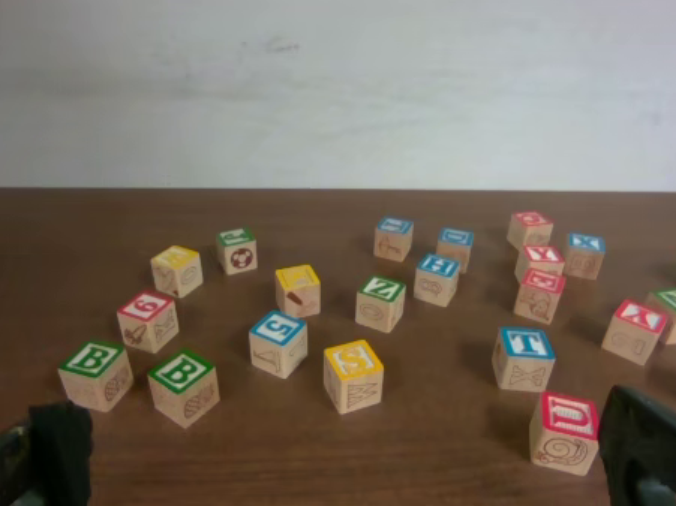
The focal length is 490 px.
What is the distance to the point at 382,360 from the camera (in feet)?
1.17

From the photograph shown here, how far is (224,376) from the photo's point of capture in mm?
338

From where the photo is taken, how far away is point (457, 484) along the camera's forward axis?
0.27 metres

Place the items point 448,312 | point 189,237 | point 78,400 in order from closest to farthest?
point 78,400 → point 448,312 → point 189,237

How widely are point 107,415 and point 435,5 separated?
0.50 m

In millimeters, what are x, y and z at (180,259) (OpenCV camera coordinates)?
(-136, 6, 417)

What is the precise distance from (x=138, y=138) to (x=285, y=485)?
18.65 inches

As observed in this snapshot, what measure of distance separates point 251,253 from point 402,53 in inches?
11.45

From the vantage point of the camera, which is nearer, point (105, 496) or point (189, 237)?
point (105, 496)

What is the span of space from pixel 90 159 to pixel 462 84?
464 mm

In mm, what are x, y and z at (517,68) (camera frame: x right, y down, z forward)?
(207, -213, 561)

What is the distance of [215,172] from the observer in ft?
2.02

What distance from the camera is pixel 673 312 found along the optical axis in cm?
37.0

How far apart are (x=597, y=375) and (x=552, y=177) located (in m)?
0.35

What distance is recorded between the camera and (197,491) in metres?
0.26

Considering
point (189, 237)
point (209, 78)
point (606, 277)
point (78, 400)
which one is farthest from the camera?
point (209, 78)

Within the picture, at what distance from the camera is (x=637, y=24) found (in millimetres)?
542

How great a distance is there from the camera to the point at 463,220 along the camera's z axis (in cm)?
55.9

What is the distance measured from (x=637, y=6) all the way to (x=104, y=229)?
63.2 cm

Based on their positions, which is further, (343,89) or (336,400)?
(343,89)

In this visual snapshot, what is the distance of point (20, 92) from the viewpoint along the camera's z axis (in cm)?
56.2

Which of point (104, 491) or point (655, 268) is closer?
point (104, 491)

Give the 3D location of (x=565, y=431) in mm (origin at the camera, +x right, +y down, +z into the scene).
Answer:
(125, 98, 267)
